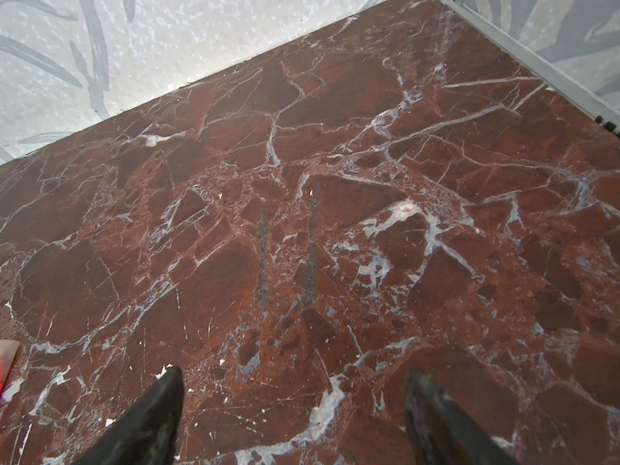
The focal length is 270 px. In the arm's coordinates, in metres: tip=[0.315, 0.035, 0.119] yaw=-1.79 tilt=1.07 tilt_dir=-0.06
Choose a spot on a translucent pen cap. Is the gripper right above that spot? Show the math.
Translucent pen cap: pixel (7, 347)
Spot straight below the gripper: (333, 398)
Error right in the picture: about -0.308 m
Error up in the picture: about 0.044 m
Picture right, in the arm's axes = (cos(yaw), sin(yaw)) = (cos(-1.79), sin(-1.79)) = (-0.217, -0.976)
Picture up, in the arm's axes = (-sin(yaw), cos(yaw)) = (0.976, -0.217)
Move = error right * picture right + error up * picture up = -0.308 * (-0.217, -0.976) + 0.044 * (0.976, -0.217) = (0.110, 0.291) m
Goal = tip + move = (0.315, 0.035) + (0.110, 0.291) = (0.425, 0.326) m
Distance to move = sqrt(0.110^2 + 0.291^2) = 0.311 m
Lined up (within 0.02 m)? 0.311 >= 0.02, so no
